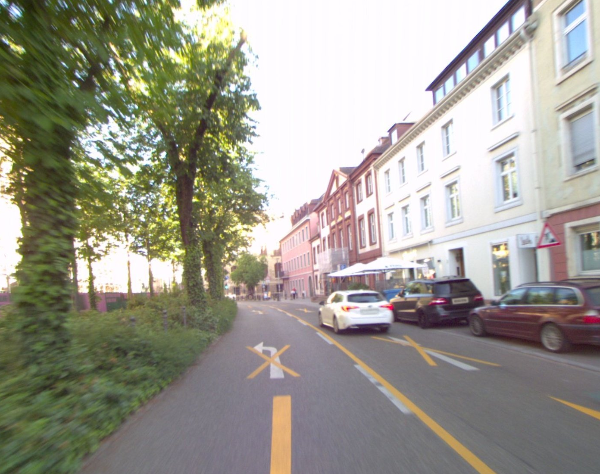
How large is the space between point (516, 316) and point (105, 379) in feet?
28.4

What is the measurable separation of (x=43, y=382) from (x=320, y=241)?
45721 millimetres

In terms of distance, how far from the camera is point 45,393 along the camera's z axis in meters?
4.11

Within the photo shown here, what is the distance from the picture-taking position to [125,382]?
5.60 meters

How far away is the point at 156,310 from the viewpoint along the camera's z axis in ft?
47.2

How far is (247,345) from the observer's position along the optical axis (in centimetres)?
1141

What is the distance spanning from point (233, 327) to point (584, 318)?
1219 cm

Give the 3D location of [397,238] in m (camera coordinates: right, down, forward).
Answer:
(6.43, 0.24, 26.99)

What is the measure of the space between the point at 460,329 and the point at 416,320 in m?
1.47

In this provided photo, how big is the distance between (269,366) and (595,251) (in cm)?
1235

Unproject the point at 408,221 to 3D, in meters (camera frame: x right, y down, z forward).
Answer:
(6.90, -0.89, 26.05)

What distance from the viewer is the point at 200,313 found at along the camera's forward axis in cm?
1348

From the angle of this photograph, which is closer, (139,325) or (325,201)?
(139,325)

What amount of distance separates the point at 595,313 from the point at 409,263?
13.7m

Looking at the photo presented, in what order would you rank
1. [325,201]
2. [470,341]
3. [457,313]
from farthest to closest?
[325,201], [457,313], [470,341]

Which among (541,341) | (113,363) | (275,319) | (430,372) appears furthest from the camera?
(275,319)

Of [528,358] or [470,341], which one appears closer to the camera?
[528,358]

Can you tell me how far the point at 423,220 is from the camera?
23.5 meters

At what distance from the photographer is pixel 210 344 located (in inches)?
416

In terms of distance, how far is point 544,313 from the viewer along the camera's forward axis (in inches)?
326

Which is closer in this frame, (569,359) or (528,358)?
(569,359)

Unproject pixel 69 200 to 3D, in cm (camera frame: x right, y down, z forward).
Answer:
(-281, -43, 475)

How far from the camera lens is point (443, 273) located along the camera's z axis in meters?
21.2
